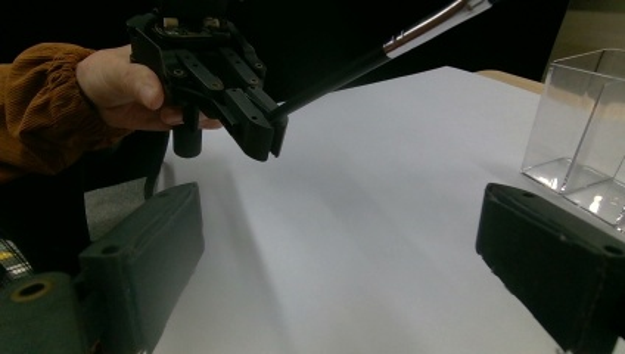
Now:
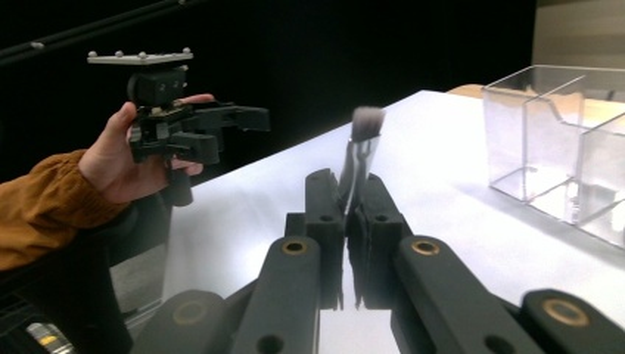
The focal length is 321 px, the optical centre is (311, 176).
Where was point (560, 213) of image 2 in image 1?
[600, 211]
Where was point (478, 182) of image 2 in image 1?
[507, 166]
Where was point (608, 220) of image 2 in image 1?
out of view
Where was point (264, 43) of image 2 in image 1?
out of view
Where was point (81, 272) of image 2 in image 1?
[57, 188]
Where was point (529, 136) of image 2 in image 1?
[593, 124]
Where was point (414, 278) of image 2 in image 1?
on the gripper
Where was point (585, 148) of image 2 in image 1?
out of view
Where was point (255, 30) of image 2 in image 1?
out of view
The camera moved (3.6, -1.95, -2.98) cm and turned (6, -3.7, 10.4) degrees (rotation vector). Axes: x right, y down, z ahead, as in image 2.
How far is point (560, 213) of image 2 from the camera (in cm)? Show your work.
In image 1: (600, 211)
Lens distortion: small
With the camera's turn undone = (600, 211) rotated by (-6, 3.7, -10.4) degrees = (648, 190)
Shift in x = 648 - 560 = 88 px
Pixels from centre = 648 - 311 = 337 px
Depth = (focal length · move right - pixels from centre · move ahead) / shift = (321 · 3.6 - 337 · (-2.98)) / 88 = (1155.6 - (-1004.26)) / 88 = 2159.86 / 88 = 24.5 cm
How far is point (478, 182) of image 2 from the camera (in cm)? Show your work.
In image 1: (507, 166)
Lens distortion: small
With the camera's turn undone = (507, 166) rotated by (-6, 3.7, -10.4) degrees = (534, 161)
Shift in x = 534 - 478 = 56 px
Pixels from centre = 534 - 311 = 223 px
Depth = (focal length · move right - pixels from centre · move ahead) / shift = (321 · 3.6 - 223 · (-2.98)) / 56 = (1155.6 - (-664.54)) / 56 = 1820.14 / 56 = 32.5 cm
